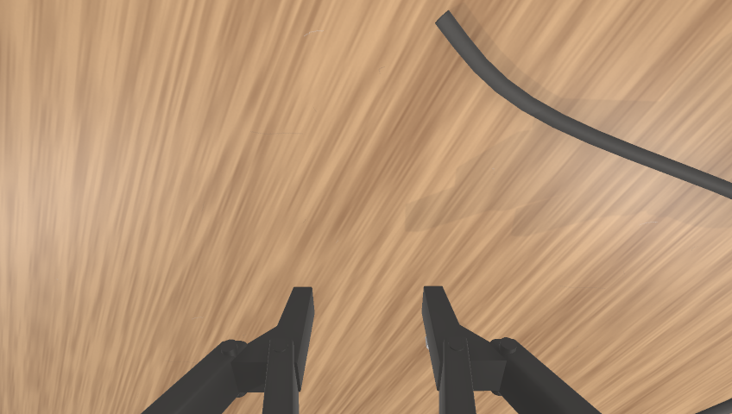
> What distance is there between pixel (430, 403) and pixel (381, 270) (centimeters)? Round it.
10 centimetres
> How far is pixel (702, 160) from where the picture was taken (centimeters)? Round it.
14 centimetres
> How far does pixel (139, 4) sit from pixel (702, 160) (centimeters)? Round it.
21 centimetres
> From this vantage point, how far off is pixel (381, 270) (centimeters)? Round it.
17 centimetres
